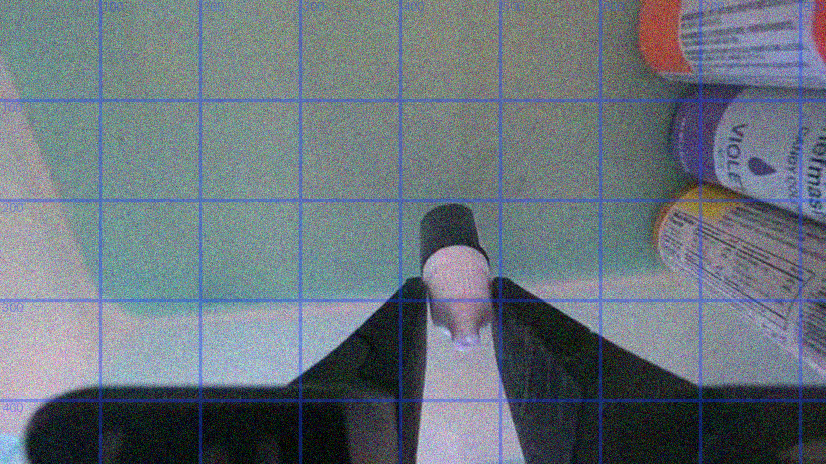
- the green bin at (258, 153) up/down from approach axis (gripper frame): Up: 3cm
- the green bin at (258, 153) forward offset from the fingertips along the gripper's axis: 4cm
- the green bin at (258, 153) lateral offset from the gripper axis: Left: 6cm
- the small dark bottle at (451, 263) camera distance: 10cm
